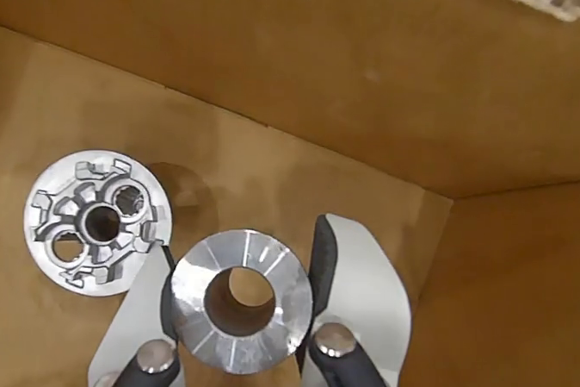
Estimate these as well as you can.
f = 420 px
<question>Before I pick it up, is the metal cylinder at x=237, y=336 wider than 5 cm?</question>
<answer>No.</answer>
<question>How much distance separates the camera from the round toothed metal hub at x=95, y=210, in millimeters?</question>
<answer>171 mm.</answer>
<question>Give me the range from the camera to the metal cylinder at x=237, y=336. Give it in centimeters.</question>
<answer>10.2 cm.</answer>
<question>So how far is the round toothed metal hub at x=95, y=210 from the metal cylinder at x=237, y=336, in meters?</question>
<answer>0.098 m.</answer>
